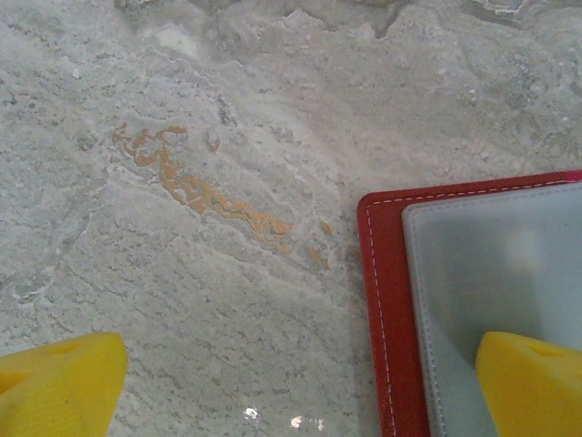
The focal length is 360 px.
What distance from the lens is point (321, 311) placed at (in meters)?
0.110

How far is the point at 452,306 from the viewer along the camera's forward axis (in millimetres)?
103

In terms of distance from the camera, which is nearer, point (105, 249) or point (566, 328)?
point (566, 328)

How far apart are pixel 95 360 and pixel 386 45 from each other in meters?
0.118

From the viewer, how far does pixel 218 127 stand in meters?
0.118

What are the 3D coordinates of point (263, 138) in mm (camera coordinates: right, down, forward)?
(-10, -26, 116)

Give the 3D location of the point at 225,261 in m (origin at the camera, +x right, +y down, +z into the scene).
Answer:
(-0.022, 0.014, 0.116)

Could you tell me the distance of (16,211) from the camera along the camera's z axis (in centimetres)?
13.0

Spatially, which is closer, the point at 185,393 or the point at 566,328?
the point at 566,328

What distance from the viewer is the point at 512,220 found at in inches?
3.96

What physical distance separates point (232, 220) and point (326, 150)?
0.037 m

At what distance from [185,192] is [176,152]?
14 millimetres

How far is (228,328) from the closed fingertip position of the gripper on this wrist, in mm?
31

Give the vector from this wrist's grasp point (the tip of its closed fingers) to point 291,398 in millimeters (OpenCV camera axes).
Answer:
(-3, 20, 17)

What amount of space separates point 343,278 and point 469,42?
8.1cm

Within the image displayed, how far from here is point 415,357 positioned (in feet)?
0.339

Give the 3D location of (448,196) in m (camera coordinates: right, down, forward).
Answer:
(0.045, -0.007, 0.104)

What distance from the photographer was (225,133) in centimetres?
11.8

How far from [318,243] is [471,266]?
45 mm

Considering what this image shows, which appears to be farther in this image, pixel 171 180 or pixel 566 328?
pixel 171 180

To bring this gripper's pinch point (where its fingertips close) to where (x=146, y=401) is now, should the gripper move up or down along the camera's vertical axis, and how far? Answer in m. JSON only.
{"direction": "down", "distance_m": 0.025}

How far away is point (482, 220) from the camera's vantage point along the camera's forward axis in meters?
0.102

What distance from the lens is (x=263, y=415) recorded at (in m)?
0.111

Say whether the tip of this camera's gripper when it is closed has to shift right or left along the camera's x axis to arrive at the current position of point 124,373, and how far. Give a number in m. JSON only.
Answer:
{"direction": "left", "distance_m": 0.047}

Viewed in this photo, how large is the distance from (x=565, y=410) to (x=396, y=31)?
105 millimetres
